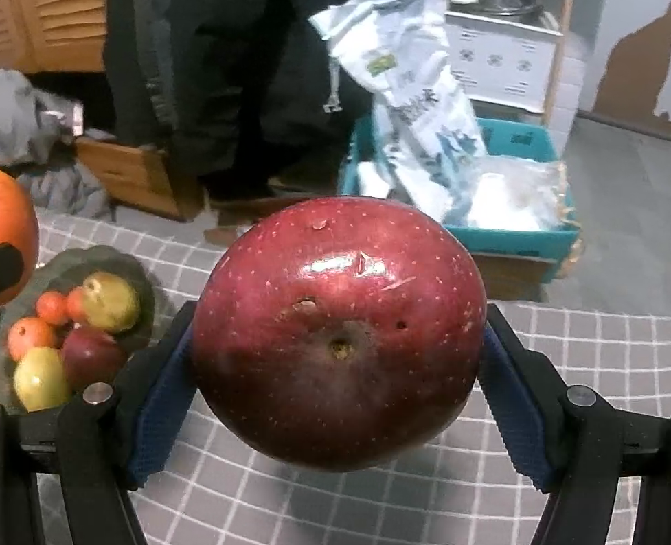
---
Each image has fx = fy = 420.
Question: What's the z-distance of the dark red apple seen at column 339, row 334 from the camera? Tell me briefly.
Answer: The depth is 3.4 inches.

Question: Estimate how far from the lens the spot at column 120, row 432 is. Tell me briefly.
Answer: Roughly 2.8 inches from the viewpoint.

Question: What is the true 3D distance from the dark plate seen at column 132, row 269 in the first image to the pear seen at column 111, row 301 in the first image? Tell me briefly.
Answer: roughly 2.9 inches

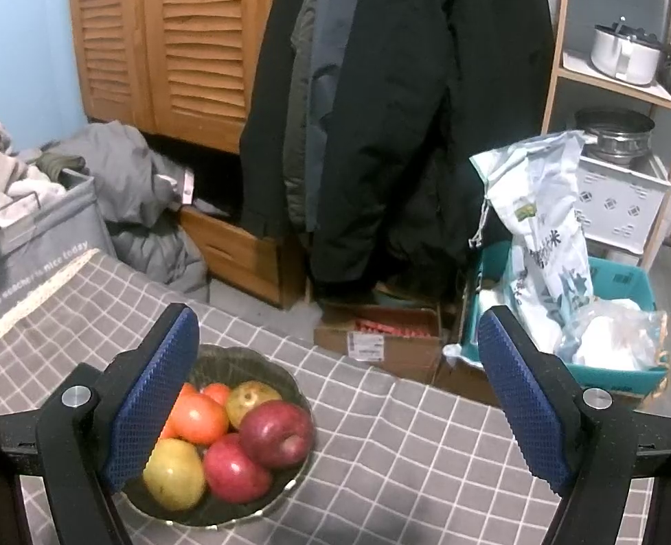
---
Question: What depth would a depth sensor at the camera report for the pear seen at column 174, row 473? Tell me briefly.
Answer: The pear seen at column 174, row 473 sits about 14.4 inches away.

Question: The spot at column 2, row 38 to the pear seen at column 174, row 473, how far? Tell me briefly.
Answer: Approximately 45.5 inches.

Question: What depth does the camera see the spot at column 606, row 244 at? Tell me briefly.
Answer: The camera is 28.7 inches from the spot at column 606, row 244.

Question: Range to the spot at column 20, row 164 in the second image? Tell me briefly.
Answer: Maybe 25.8 inches.

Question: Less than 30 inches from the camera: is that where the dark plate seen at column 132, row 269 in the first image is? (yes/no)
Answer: Yes.

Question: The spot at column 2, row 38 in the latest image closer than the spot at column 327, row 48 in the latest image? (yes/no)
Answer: No.

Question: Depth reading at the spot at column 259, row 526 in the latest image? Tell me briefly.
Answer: Maybe 14.8 inches.

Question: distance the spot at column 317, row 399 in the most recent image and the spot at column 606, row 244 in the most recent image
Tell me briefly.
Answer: Approximately 25.1 inches.

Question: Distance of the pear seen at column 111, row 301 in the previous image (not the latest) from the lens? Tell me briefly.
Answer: That's 15.2 inches.

